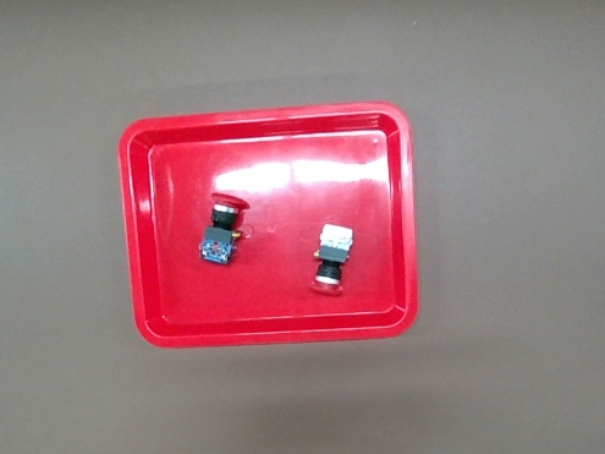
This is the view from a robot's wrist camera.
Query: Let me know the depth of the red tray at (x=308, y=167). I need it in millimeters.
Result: Roughly 557 mm
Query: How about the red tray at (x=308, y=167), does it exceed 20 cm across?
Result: Yes
